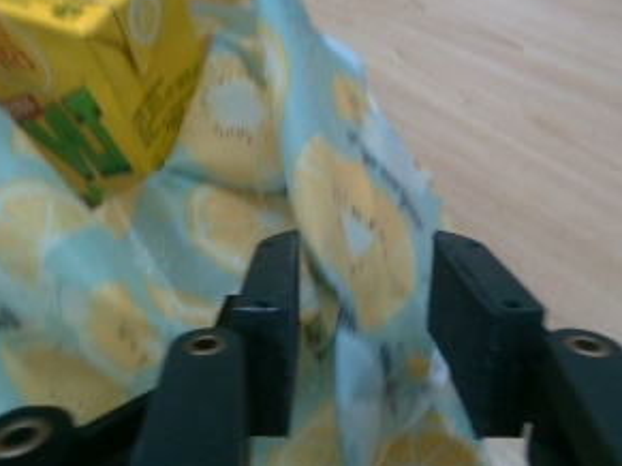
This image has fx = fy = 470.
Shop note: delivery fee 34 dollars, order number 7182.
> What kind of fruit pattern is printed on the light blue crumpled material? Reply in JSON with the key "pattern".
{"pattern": "lemon slices"}
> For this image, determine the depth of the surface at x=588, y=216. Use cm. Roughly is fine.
Roughly 20 cm
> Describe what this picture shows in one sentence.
A black two-fingered gripper is positioned over a crumpled light blue and yellow printed material, with a yellow carton beside it and a pale wood-look surface behind.
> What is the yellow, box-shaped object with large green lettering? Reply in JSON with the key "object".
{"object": "drink carton"}
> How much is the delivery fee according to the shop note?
The delivery fee is 34 dollars.
